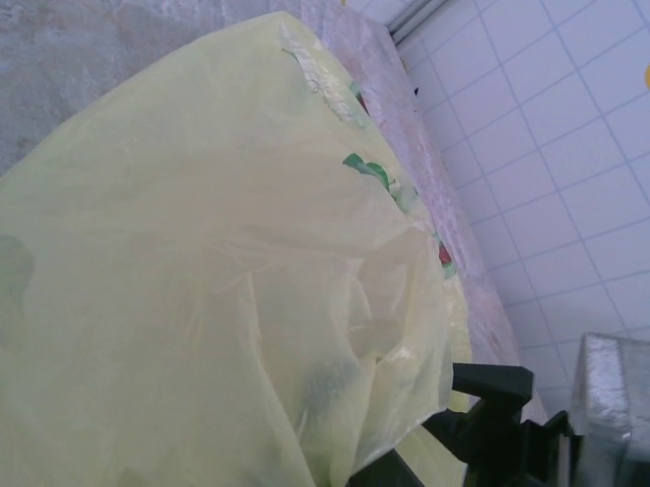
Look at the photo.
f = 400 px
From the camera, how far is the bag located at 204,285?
~26.9 centimetres.
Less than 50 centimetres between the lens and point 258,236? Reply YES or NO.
YES.
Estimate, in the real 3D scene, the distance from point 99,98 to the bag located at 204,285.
~15.0 centimetres.
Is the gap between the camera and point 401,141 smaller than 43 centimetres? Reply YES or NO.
NO.
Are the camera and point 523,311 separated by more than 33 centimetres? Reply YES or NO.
YES.
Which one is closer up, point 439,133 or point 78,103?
Point 78,103.
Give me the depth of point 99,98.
~27.4 centimetres.
